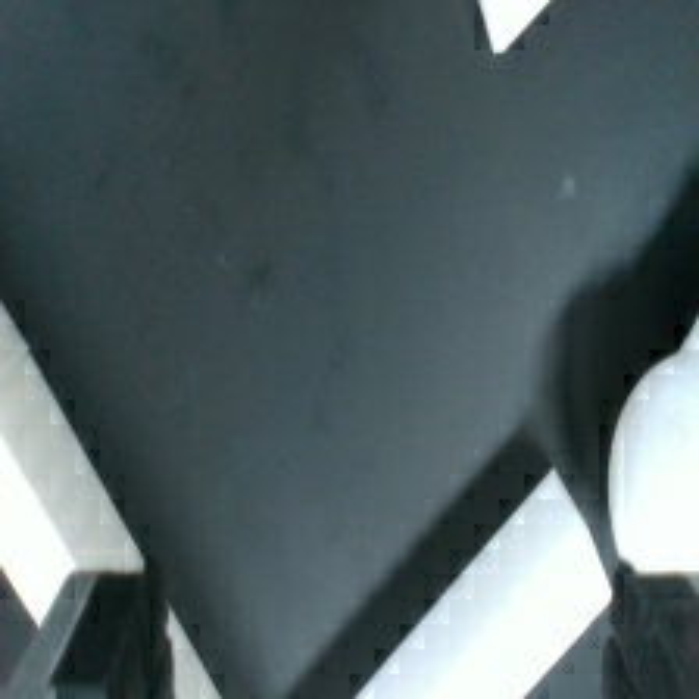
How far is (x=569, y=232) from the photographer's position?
19.7 centimetres

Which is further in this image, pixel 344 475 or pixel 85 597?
pixel 344 475

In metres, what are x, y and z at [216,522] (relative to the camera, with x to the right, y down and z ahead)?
(-0.060, 0.044, 0.214)

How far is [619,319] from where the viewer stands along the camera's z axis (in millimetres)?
204

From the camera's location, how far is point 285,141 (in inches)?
7.49

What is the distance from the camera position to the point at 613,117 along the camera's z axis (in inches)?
7.47

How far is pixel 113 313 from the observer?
0.670ft

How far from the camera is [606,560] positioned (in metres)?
0.224

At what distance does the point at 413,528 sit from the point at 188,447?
0.099 m

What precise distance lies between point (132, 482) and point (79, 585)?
0.148 m

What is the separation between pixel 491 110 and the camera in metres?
0.188

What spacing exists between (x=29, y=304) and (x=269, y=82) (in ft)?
0.368

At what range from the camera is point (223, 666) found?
0.736 ft

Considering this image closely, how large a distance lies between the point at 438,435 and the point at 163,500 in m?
0.120

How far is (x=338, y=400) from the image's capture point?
0.206 metres

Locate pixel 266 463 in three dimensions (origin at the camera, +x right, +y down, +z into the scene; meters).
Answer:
(-0.037, 0.029, 0.210)

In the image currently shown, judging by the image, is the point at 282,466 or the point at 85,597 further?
the point at 282,466

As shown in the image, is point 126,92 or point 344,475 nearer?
point 126,92

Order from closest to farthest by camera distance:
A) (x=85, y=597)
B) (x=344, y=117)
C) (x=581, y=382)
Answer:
(x=85, y=597), (x=344, y=117), (x=581, y=382)

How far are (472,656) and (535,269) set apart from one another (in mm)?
92

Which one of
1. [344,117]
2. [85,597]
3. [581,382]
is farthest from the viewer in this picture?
[581,382]

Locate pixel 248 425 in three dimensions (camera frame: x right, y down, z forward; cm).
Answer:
(-4.5, 1.9, 20.7)

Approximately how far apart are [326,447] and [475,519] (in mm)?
69
